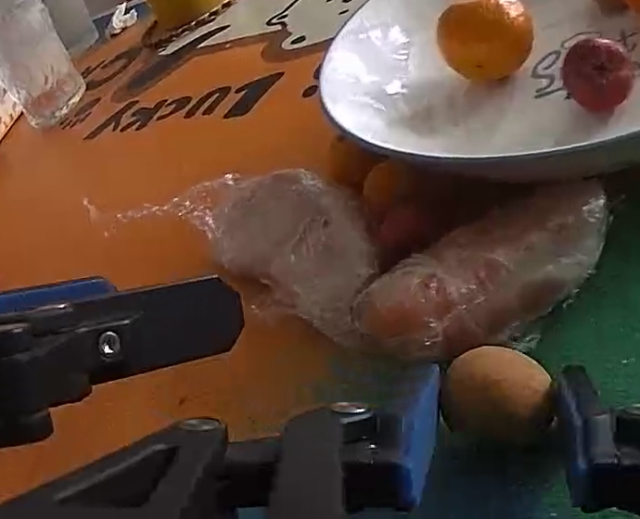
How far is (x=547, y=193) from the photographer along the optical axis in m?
0.191

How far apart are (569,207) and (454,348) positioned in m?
0.052

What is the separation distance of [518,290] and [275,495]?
11.6cm

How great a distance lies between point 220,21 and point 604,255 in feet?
1.419

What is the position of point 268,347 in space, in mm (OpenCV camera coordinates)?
(-18, 29, 234)

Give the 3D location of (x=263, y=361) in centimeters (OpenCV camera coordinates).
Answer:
(-1.9, 3.4, 22.9)

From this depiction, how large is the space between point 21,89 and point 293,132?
1.076 feet

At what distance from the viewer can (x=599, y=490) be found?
0.088m

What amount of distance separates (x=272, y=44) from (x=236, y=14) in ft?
0.371

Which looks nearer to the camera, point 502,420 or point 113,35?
point 502,420

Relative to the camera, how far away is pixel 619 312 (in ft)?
0.569

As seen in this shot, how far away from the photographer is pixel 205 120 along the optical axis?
1.314 ft

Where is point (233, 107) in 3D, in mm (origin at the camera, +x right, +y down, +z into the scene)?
(-52, -87, 394)

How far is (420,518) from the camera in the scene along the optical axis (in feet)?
0.533

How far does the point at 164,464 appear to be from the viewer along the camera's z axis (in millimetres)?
91

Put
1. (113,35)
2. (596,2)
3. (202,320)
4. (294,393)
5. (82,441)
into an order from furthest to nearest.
(113,35) → (596,2) → (82,441) → (294,393) → (202,320)

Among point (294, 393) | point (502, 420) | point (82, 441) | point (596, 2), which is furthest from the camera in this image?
point (596, 2)

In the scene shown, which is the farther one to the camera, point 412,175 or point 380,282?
point 412,175

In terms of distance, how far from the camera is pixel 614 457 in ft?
0.289

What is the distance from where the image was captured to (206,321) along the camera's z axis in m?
0.155

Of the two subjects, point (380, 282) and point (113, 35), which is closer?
point (380, 282)

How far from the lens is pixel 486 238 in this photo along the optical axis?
7.38 inches

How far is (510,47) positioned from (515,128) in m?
0.035
